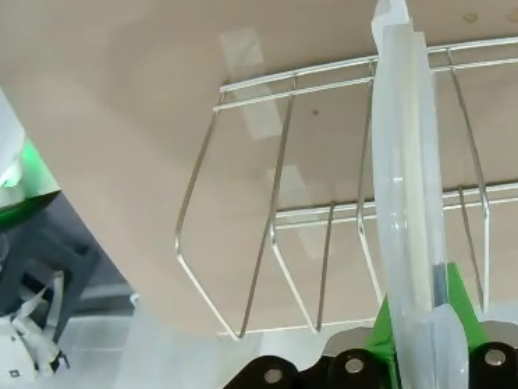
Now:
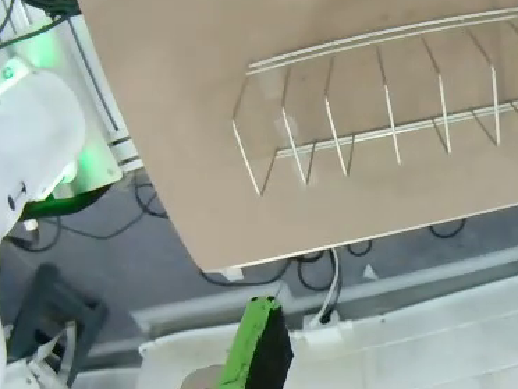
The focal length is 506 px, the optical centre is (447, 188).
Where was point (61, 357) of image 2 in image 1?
[48, 310]
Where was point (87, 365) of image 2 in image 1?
[78, 309]
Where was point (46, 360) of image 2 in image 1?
[31, 316]
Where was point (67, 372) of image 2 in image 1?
[53, 328]
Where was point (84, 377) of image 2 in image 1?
[75, 322]
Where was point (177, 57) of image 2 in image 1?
[106, 68]
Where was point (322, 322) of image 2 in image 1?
hidden
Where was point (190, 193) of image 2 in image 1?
[149, 251]
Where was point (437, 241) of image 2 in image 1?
hidden
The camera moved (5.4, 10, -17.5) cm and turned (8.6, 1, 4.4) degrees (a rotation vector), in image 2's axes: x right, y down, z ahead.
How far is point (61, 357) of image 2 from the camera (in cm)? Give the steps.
Match in image 1: (48, 310)
Lens distortion: too large to triangulate
Depth by eye ≈ 139.0 cm
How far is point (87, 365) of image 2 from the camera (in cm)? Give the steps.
Match in image 1: (78, 309)
Lens distortion: too large to triangulate
Depth by eye ≈ 176.8 cm
